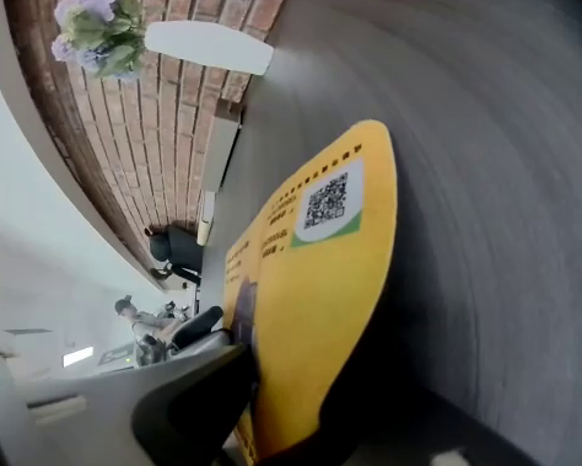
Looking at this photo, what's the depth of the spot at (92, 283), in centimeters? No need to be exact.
249

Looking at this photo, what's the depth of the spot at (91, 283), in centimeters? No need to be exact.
249

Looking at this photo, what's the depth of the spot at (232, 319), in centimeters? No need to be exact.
21

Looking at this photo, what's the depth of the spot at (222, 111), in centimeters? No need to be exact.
38

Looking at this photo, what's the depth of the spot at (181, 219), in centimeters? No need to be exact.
101

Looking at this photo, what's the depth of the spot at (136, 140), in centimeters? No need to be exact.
49

